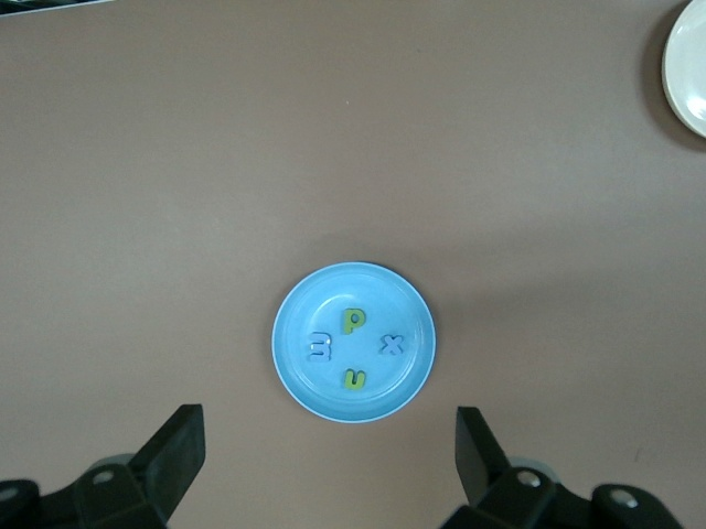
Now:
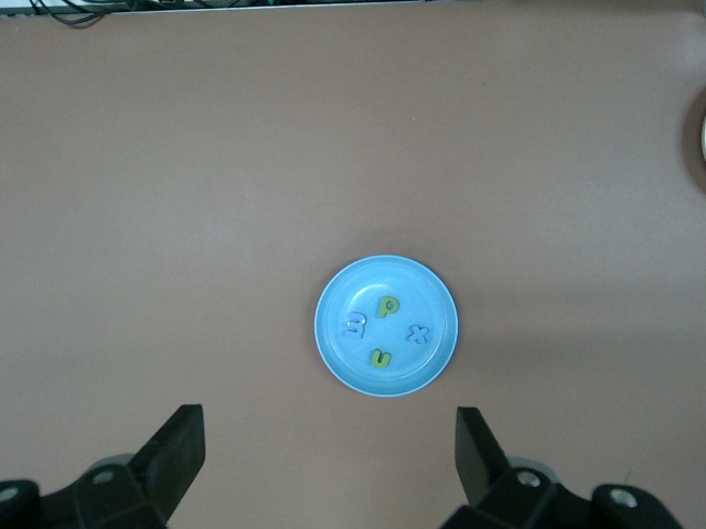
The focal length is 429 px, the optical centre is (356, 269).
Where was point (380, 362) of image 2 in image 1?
[354, 383]
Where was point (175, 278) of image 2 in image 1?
[102, 328]
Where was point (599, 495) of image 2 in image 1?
on the gripper
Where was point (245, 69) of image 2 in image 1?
[141, 72]
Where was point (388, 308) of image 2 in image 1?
[354, 321]
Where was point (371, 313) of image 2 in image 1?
[335, 330]
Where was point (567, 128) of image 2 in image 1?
[519, 88]
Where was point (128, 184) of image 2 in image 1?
[23, 228]
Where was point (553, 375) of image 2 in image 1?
[545, 362]
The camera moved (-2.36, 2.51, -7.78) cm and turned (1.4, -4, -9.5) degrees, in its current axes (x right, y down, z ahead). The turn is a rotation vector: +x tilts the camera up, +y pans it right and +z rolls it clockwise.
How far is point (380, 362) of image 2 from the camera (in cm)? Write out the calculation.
Same point in image 1: (354, 383)
Lens distortion: small
With the camera's turn undone = (354, 383) rotated by (-1.4, 4, 9.5) degrees = (364, 395)
Parallax in y = 395 - 362 = 33 px
Pixels from centre = 395 - 269 = 126 px
Depth = (focal length × move down - pixels from centre × move ahead) / parallax = (429 × 2.51 - 126 × (-7.78)) / 33 = (1076.79 - (-980.28)) / 33 = 2057.07 / 33 = 62.3 cm
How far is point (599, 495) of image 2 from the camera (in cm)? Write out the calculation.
Same point in image 1: it moves with the camera, so can't triangulate
Estimated depth ≈ 9.7 cm
